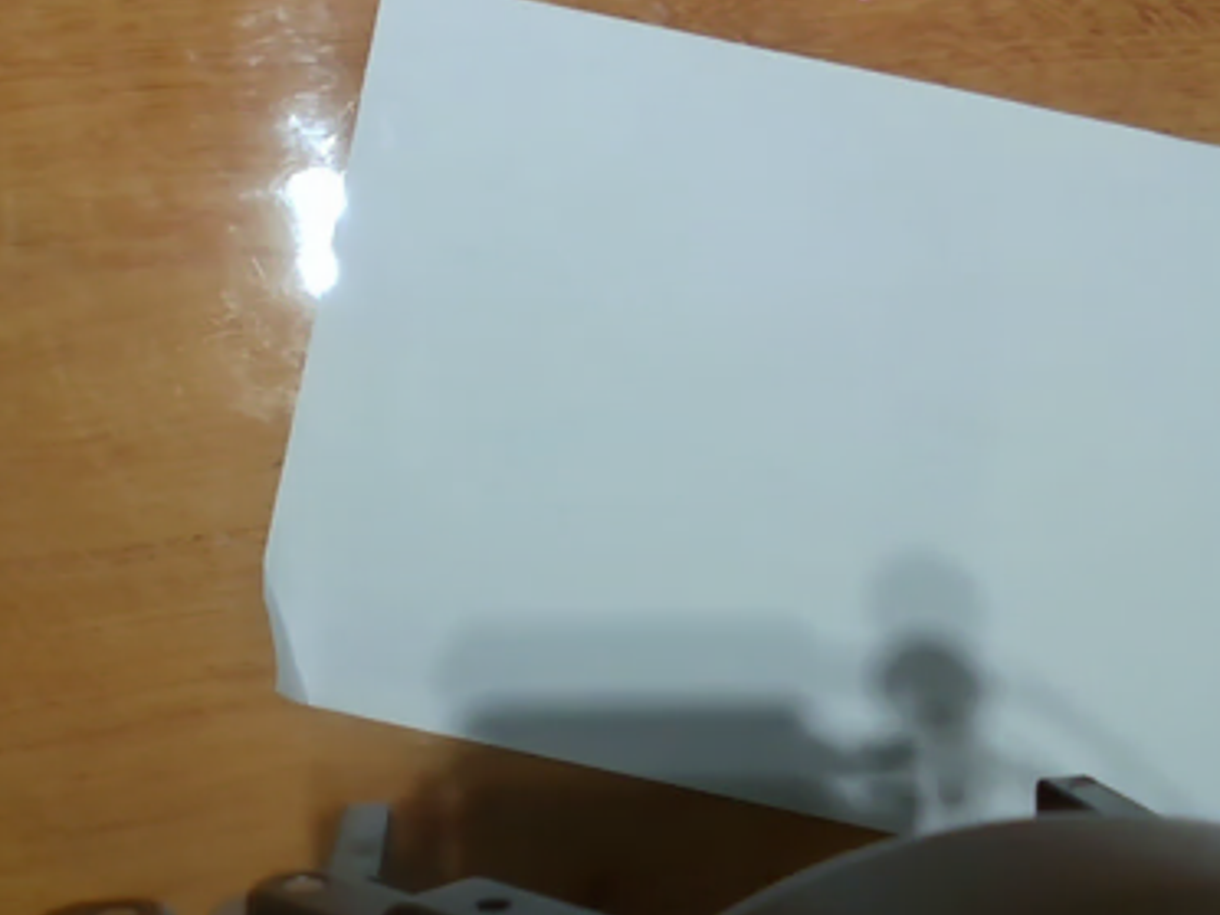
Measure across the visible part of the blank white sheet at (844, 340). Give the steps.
Physical size ≈ 21.0 cm
Edges: (748, 798), (900, 80)
Size in pixels = √((900 − 748)² + (798 − 80)²) = 734 px
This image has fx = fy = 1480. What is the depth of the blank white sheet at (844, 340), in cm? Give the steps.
Depth = focal length × physical size / size in pixels = 1480 × 21.0 / 734 = 42.3 cm
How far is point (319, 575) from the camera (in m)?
0.43
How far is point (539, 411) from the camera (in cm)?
42.6
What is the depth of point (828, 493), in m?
0.43
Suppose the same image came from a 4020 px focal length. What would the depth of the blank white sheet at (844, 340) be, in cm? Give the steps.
Depth = focal length × physical size / size in pixels = 4020 × 21.0 / 734 = 115.0 cm
